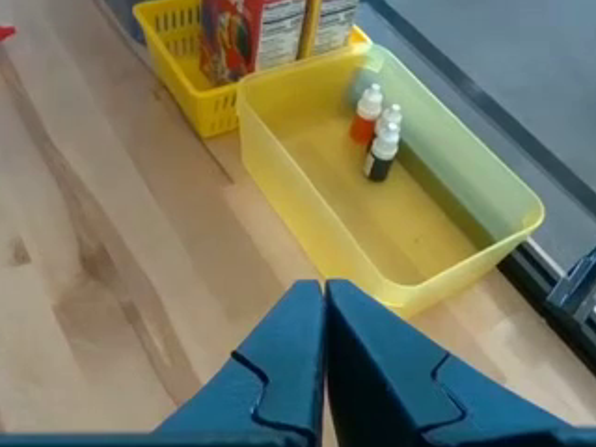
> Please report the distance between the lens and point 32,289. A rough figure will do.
~36 cm
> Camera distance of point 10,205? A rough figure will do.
~39 cm
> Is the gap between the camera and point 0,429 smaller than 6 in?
no
